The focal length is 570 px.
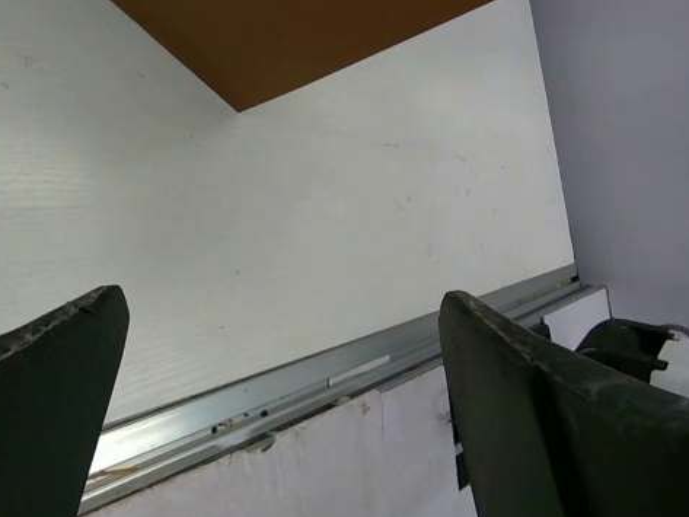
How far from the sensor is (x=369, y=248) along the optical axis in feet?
1.57

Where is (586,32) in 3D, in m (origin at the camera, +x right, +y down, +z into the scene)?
(0.321, -0.301, 0.772)

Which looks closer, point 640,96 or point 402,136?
point 402,136

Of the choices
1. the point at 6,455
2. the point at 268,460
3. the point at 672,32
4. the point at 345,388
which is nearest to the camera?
the point at 6,455

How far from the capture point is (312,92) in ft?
1.46

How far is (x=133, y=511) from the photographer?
1.026ft

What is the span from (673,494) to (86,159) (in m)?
0.32

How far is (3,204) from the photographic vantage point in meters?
0.28

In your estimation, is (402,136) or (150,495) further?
(402,136)

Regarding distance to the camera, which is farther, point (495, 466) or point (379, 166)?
point (379, 166)

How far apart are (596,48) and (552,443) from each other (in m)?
0.81

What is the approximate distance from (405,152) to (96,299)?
426 millimetres

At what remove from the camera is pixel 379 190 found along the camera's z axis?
0.49 m

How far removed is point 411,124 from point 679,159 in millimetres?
400

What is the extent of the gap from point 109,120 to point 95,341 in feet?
0.77

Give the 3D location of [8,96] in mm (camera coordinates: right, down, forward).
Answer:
(-177, -85, 283)

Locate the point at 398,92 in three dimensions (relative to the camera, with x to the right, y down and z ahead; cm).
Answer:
(4.9, -15.3, 52.6)

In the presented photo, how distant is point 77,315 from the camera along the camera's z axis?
0.12 metres

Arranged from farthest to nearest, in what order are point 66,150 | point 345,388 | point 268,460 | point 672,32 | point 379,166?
point 672,32, point 379,166, point 345,388, point 268,460, point 66,150

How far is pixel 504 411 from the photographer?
0.10 metres

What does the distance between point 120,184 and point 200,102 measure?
0.271 feet

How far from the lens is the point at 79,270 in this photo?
0.30m

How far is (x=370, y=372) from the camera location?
1.546 ft
